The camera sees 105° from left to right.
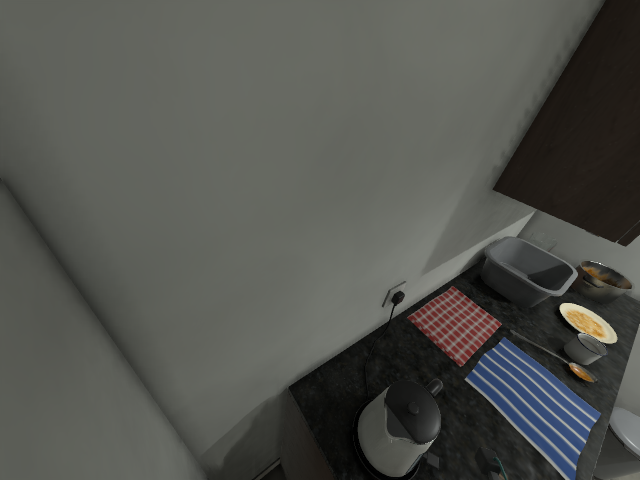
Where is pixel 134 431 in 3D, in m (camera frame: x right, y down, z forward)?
(-0.207, 0.213, 0.276)

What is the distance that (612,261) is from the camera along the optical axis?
4.298ft

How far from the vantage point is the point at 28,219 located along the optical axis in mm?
196

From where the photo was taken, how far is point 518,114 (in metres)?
0.609

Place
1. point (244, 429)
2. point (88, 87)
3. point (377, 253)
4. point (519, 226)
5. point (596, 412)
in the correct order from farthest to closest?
point (519, 226), point (596, 412), point (244, 429), point (377, 253), point (88, 87)

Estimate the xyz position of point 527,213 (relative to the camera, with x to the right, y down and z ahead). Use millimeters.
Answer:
(1180, -151, 1405)

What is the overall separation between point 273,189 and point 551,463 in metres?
1.013

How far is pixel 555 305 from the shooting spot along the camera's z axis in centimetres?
115.3

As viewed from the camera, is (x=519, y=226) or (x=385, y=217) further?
(x=519, y=226)

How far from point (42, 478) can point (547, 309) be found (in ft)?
5.105

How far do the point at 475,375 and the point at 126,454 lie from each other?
3.145ft

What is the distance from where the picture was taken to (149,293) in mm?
296

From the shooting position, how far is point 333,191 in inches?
15.03

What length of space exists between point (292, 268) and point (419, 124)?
32.3 cm

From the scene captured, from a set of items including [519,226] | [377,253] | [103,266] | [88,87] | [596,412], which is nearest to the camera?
[88,87]

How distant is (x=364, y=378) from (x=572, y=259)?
1517mm

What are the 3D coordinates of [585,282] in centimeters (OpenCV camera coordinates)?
(130.0, 20.8, 121.0)

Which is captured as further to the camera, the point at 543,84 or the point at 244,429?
the point at 244,429

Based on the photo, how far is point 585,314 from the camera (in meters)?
1.118

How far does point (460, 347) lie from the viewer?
2.974 feet

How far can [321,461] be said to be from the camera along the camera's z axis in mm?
659

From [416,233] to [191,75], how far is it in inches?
23.28

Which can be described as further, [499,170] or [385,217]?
[499,170]
